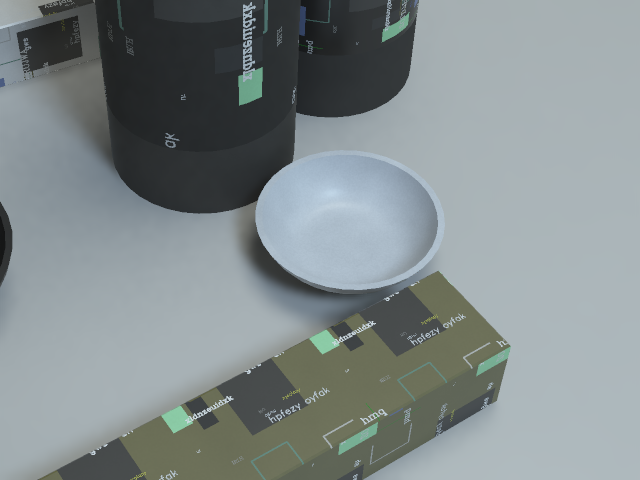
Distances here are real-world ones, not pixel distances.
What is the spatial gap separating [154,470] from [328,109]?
240mm

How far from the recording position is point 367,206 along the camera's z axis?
1.919 feet

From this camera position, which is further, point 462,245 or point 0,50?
point 0,50

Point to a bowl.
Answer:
(349,221)

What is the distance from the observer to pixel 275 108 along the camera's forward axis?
55.8cm

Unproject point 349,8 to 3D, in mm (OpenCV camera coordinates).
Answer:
(14, -106, 581)

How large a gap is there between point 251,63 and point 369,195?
0.310ft

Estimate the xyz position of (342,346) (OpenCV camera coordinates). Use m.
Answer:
(0.009, 0.041, 0.488)

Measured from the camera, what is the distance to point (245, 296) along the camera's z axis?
0.553 meters

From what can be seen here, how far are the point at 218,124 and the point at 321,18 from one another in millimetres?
80

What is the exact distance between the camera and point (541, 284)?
56.5 cm

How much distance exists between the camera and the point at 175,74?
0.522 metres

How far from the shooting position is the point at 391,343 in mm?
490

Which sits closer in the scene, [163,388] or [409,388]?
[409,388]

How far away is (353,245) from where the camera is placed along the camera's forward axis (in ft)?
1.870

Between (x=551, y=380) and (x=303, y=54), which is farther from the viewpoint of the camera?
(x=303, y=54)

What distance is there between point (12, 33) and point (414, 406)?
0.283 meters

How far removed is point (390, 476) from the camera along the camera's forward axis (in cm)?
49.6
